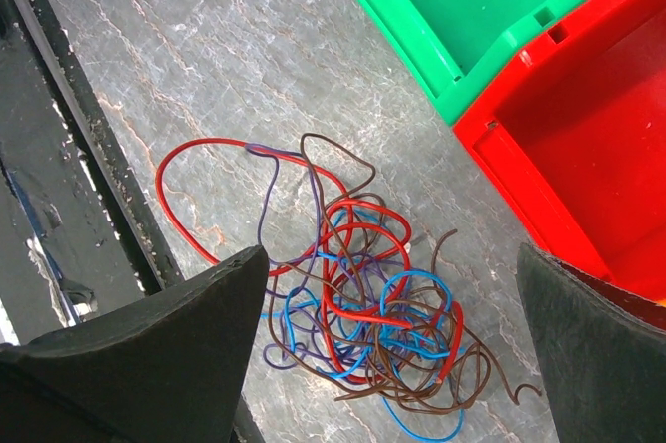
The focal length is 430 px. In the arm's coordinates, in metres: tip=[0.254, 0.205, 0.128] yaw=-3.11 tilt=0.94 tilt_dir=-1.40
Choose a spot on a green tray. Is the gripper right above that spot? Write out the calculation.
Green tray: at (456, 13)
Where the gripper would land: (429, 241)
Offset right in the picture ~ 0.019 m
Offset up in the picture ~ 0.139 m
Picture right, in the arm's axes = (cos(yaw), sin(yaw)) = (cos(-3.11), sin(-3.11)) = (-1.000, -0.032)
Picture up, in the arm's axes = (-sin(yaw), cos(yaw)) = (0.032, -1.000)
Move = offset right * picture right + offset up * picture up = 0.019 * (-1.000, -0.032) + 0.139 * (0.032, -1.000) = (-0.015, -0.140) m
New position = tip + move = (0.254, 0.205) + (-0.015, -0.140) = (0.239, 0.065) m
Length of the move = sqrt((-0.015)**2 + (-0.140)**2) = 0.141 m
Lined up (within 0.02 m)? 0.141 >= 0.02, so no
